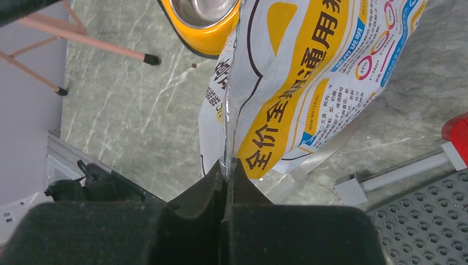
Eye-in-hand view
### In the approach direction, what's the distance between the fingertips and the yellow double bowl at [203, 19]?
31.8 centimetres

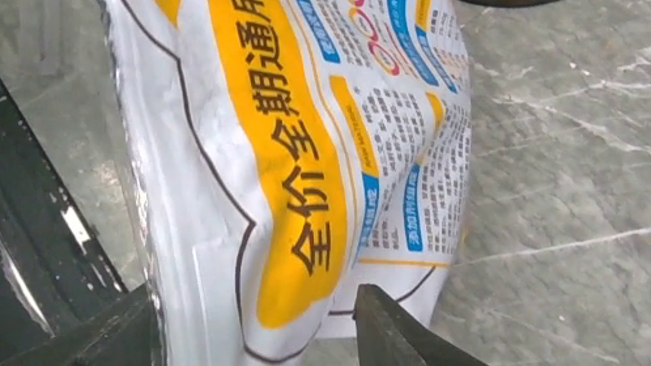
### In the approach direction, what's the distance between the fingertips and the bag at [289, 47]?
7.3 centimetres

